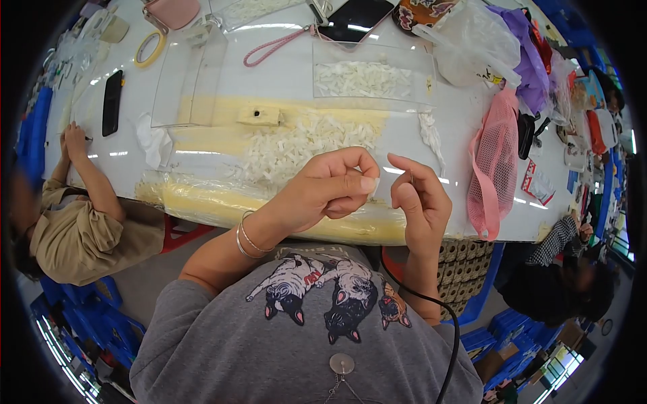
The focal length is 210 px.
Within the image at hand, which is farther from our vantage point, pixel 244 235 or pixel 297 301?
pixel 244 235

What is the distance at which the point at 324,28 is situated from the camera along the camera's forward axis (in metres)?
0.257

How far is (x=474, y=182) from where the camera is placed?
330 millimetres

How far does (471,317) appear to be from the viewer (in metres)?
0.646

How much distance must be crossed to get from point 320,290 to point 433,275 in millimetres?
179

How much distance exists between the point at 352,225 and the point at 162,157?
368 mm

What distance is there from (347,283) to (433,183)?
0.150m

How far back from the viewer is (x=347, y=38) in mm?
262

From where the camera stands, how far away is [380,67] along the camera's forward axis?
278mm

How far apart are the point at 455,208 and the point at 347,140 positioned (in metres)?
0.252

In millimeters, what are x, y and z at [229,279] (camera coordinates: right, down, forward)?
(-142, 109, 270)

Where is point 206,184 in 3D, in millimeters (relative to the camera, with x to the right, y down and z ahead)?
(-207, -37, 317)

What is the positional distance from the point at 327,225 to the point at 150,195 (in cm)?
36.9

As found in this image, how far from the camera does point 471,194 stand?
1.101ft

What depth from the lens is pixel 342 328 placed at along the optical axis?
191 millimetres

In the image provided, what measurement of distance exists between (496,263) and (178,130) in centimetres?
103.7

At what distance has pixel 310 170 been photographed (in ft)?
0.666

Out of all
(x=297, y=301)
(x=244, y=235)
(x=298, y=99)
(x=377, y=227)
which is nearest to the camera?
(x=297, y=301)

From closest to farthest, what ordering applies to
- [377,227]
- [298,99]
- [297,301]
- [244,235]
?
[297,301] < [244,235] < [298,99] < [377,227]

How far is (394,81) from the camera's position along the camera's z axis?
28.8 cm

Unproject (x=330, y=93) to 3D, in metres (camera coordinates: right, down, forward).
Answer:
(0.008, -0.177, 0.292)

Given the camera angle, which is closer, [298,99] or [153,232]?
[298,99]

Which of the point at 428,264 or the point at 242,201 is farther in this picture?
the point at 242,201
